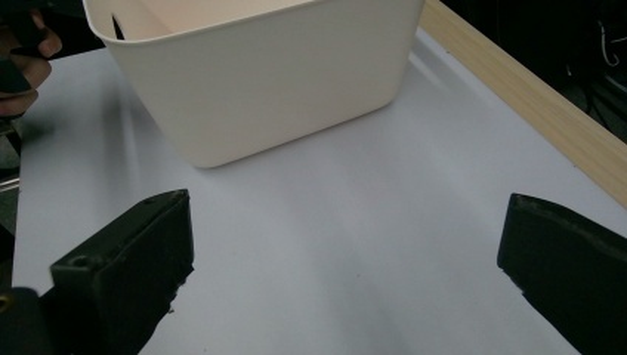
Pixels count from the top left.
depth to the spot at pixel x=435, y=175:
315 mm
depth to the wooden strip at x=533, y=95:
414 mm
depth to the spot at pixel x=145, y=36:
334 mm
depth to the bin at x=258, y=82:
249 mm
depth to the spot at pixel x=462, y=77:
395 mm
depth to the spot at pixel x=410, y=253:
270 mm
